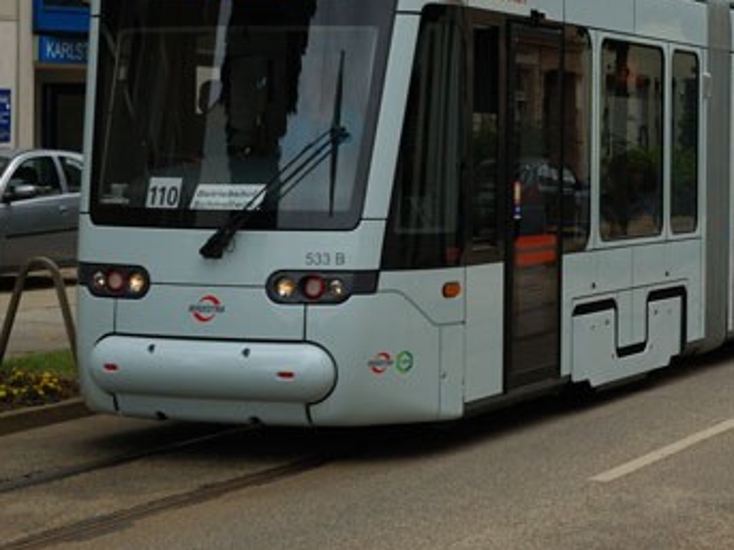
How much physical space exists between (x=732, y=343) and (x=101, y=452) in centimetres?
742

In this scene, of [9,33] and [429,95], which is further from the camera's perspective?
[9,33]

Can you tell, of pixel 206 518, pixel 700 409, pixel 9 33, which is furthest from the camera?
pixel 9 33

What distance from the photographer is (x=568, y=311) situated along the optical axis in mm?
11537

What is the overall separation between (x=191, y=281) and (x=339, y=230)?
0.87 m

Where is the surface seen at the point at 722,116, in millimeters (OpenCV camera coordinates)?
(2758, -1227, 14250)

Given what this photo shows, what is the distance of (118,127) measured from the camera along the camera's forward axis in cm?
1027

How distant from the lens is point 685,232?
44.2 feet

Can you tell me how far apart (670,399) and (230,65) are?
14.5ft

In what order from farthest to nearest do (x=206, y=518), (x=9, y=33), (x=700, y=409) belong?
1. (x=9, y=33)
2. (x=700, y=409)
3. (x=206, y=518)

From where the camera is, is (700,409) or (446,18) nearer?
(446,18)

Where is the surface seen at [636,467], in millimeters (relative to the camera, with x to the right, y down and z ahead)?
(1437, 1029, 9899)

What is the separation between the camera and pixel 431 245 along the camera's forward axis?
9.95 m

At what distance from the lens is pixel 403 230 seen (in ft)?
32.1

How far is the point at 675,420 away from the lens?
11.7 m

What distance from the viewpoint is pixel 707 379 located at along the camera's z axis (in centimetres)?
1381

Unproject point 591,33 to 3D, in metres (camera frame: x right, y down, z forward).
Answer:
(1.43, -1.54, 11.75)

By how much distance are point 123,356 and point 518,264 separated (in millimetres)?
2352

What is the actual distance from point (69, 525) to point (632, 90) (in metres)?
5.50

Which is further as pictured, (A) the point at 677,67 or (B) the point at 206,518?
(A) the point at 677,67

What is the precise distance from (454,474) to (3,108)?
19.2 m

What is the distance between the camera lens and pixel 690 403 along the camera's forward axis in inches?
491

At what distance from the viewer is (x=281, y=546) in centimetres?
800
